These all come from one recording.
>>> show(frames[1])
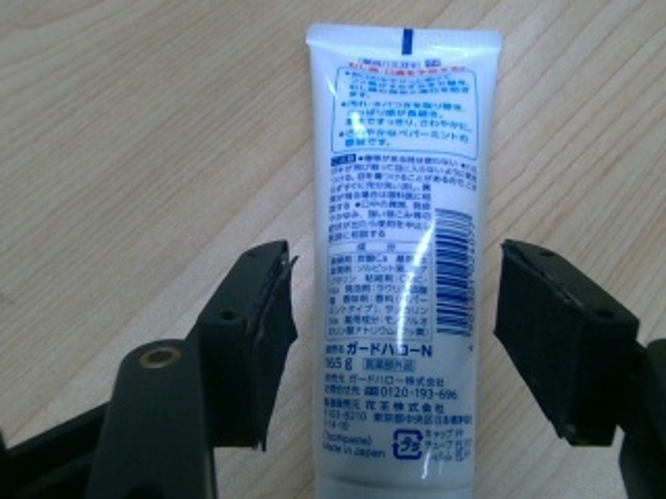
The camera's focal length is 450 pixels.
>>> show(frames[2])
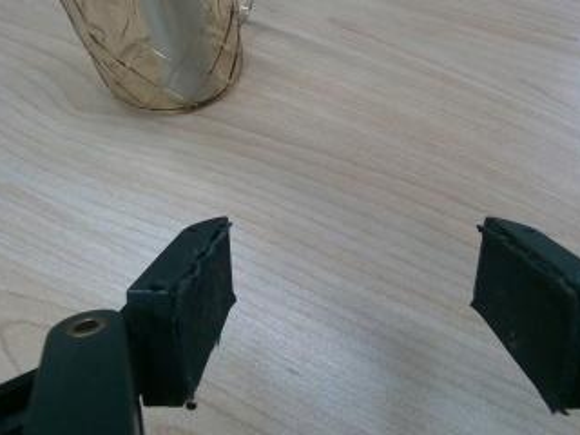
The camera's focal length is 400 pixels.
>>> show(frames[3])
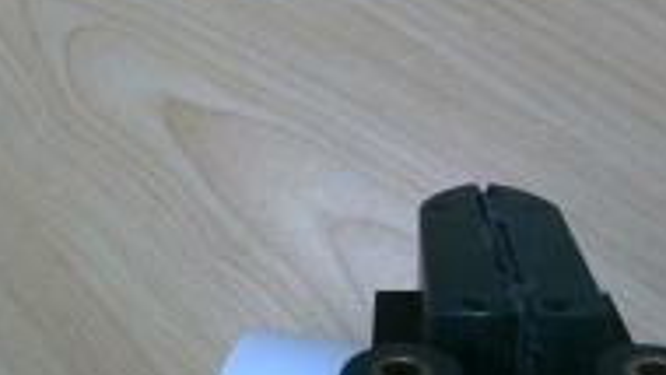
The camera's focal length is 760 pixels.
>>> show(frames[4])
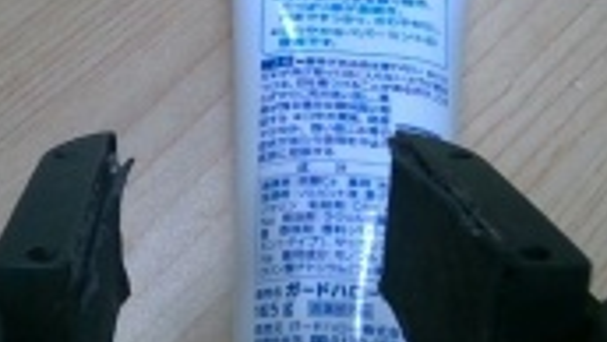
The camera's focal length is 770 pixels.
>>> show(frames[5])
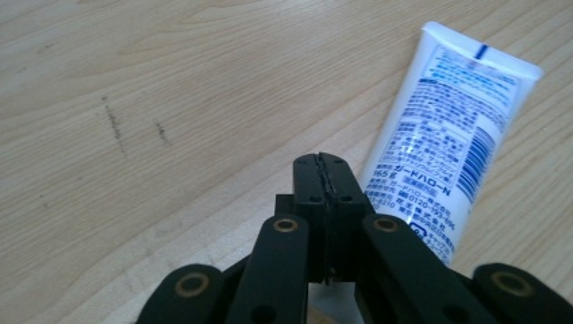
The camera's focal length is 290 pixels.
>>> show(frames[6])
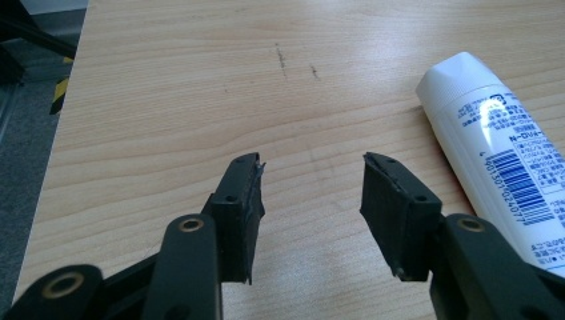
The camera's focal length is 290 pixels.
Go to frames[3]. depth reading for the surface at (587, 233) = 14.5 centimetres
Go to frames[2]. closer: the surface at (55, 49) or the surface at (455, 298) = the surface at (455, 298)
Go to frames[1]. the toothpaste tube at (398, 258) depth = 11.2 centimetres
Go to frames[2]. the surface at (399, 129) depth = 18.8 centimetres
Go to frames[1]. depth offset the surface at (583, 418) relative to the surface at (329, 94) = -6.4 centimetres
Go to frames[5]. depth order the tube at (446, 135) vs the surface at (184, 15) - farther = the surface at (184, 15)
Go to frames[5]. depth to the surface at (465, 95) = 13.6 centimetres
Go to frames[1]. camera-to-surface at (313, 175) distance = 14.7 centimetres
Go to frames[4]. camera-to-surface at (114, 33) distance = 18.8 centimetres
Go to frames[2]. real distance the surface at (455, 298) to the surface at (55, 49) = 24.2 centimetres
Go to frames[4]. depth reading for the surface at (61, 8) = 18.8 centimetres
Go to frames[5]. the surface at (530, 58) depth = 15.8 centimetres
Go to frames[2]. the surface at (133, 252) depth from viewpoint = 15.7 centimetres
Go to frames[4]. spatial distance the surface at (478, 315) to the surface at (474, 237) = 0.8 centimetres
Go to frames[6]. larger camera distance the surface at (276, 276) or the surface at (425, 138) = the surface at (425, 138)
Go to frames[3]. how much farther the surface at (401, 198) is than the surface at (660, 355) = 8.9 centimetres
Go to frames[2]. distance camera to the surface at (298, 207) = 16.6 centimetres
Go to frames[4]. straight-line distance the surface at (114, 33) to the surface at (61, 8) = 1.6 centimetres
